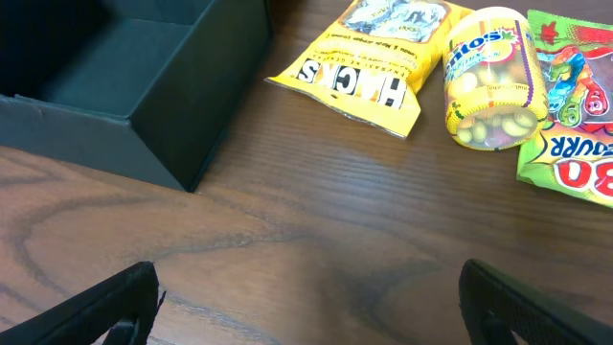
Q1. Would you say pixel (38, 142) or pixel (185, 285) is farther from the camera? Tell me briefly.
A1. My answer is pixel (38, 142).

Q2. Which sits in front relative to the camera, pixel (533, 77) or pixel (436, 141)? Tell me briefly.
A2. Pixel (533, 77), it seems.

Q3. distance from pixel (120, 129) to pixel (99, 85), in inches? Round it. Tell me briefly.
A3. Approximately 6 inches.

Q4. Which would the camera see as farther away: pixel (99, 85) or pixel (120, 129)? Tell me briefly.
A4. Pixel (99, 85) sits farther back.

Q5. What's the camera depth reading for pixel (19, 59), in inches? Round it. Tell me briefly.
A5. 10 inches or so.

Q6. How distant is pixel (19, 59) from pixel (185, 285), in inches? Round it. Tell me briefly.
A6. Looks like 10 inches.

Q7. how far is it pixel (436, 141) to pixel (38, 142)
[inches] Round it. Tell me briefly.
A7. About 11 inches, straight-line.

